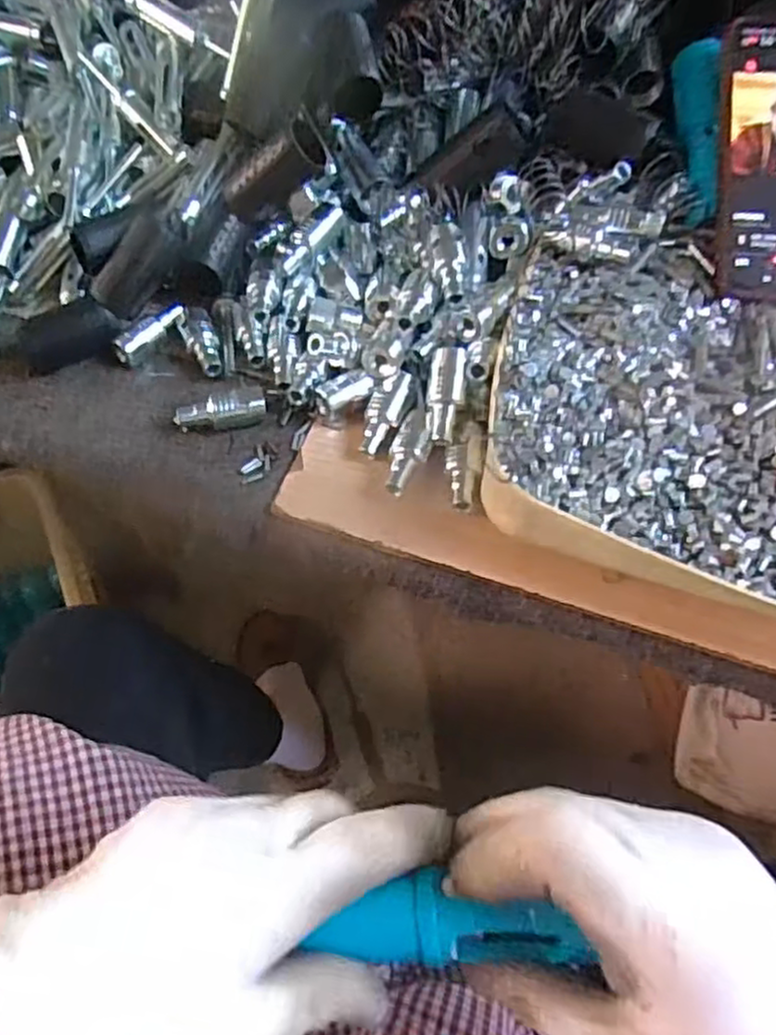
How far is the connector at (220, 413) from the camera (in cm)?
42.3
